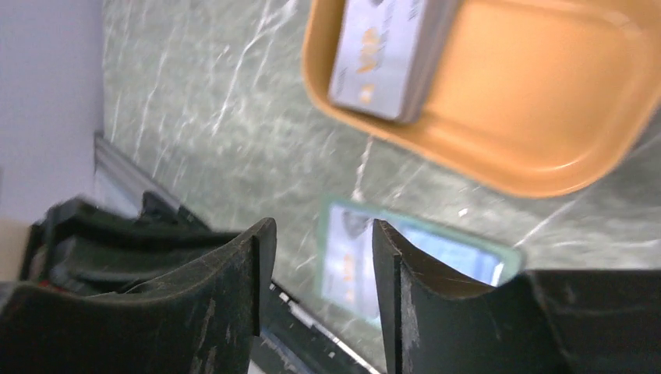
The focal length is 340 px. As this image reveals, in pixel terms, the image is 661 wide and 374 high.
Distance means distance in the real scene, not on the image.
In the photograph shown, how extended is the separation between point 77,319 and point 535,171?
210 millimetres

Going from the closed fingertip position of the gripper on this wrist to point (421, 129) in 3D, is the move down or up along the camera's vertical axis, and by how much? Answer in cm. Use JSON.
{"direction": "up", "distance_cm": 5.6}

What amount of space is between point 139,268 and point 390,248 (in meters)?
0.163

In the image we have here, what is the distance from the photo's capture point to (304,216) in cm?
31.9

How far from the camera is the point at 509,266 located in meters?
0.215

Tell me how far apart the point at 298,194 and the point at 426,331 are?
25.8 cm

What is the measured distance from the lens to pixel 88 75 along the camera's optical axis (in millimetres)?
539

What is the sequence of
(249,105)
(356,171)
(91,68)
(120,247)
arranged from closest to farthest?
(120,247) → (356,171) → (249,105) → (91,68)

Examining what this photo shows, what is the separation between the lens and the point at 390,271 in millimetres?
103

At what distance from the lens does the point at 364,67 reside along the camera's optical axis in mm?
220

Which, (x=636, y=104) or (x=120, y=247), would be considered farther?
(x=120, y=247)

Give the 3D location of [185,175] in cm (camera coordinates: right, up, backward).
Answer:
(-19.6, 1.3, -43.7)

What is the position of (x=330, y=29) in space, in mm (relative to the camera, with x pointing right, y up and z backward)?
(-4, 106, -230)

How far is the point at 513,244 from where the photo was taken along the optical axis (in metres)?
0.212

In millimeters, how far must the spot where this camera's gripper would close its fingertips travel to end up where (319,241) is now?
158

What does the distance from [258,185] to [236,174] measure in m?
0.036

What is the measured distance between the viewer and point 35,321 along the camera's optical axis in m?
0.037

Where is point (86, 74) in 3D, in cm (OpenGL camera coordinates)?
(-40.0, 17.8, -53.6)

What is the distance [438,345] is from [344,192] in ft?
0.746

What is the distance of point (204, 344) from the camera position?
74 mm

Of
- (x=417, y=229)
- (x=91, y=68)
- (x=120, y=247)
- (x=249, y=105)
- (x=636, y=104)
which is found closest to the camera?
(x=636, y=104)

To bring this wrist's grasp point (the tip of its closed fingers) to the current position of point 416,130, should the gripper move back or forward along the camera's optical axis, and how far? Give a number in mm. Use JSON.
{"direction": "forward", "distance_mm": 79}

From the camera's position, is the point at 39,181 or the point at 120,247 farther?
the point at 39,181

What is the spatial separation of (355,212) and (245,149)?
0.151 meters

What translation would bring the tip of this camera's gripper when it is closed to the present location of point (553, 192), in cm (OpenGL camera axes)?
(10.7, 1.6, -0.7)

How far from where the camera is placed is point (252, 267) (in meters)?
0.117

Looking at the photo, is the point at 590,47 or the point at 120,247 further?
the point at 120,247
